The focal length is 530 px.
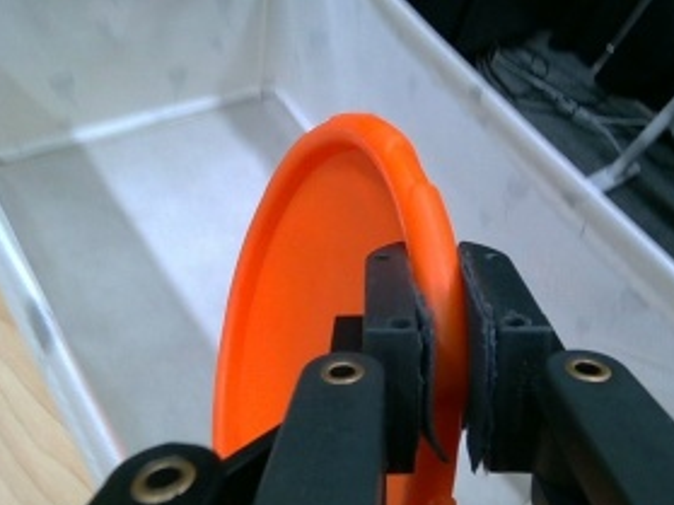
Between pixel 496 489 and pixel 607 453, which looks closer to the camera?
pixel 607 453

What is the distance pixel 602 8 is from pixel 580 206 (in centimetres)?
175.8

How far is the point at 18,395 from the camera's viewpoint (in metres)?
0.35

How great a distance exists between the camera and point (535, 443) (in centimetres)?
7.7

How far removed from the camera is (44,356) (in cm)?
19.3

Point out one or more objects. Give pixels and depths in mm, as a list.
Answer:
- bin [119, 201]: 442 mm
- orange plate [300, 286]: 214 mm

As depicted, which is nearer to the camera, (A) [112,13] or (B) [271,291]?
(B) [271,291]

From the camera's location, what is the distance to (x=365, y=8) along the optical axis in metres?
0.39

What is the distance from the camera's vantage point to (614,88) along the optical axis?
1.77 meters

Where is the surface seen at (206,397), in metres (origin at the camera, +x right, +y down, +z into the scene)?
(-0.089, 0.100, 0.374)

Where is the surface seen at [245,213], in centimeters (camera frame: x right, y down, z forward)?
(-7.7, -3.3, 46.0)

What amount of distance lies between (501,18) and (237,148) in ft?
4.88

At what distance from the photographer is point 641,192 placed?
1.65 metres

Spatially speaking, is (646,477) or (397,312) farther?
(397,312)

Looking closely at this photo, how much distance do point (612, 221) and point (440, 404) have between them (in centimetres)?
25.8

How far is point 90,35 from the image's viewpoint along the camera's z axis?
402 millimetres

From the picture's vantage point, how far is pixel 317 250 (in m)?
0.20

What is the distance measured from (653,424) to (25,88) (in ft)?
1.51
